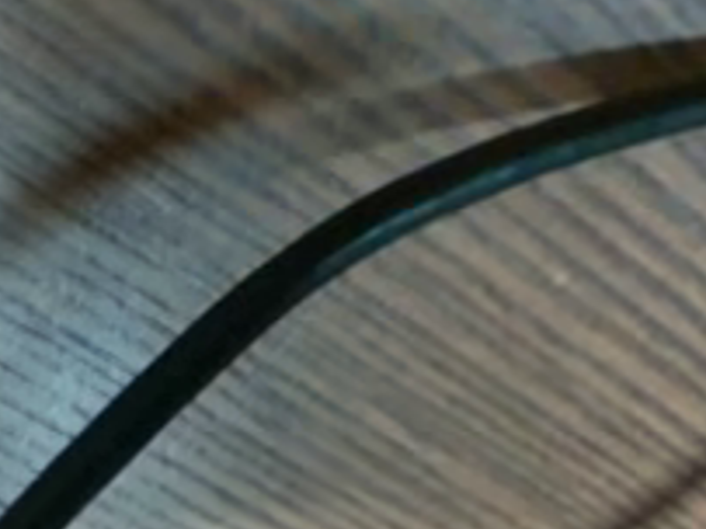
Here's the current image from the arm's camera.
Operator: How much distance separates the camera from the point at (74, 172)? [cm] Just the number.
Robot: 10.9
Operator: how about the point at (290, 395), is it farther than 9.8 cm from the camera
Yes or no?
Robot: yes
Operator: dist the point at (495, 241) to the point at (412, 426)? [cm] Just the number.
Robot: 2.5
Operator: Please report the distance between the lens and the point at (544, 8). [cm] Just the number.
Robot: 10.8
Operator: How much distance separates the camera from the point at (370, 377)? [cm] Just the number.
Robot: 12.6
Operator: Estimate the distance from the camera to the point at (495, 241). [cm] Just the number.
Robot: 12.0
Operator: Quick one: depth of the point at (450, 415)? [cm] Just the number.
Robot: 13.1
